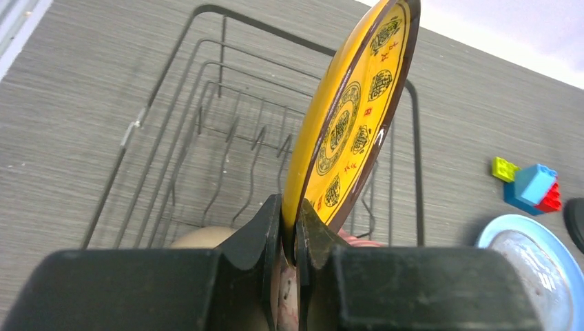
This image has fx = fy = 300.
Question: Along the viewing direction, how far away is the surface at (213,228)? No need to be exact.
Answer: ~0.26 m.

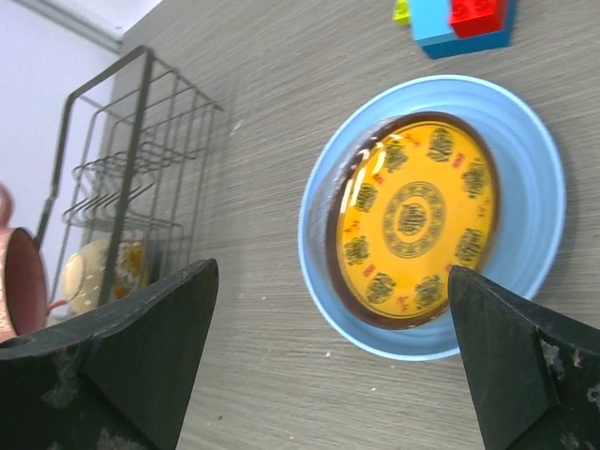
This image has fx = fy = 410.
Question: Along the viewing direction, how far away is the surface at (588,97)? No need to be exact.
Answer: ~0.23 m.

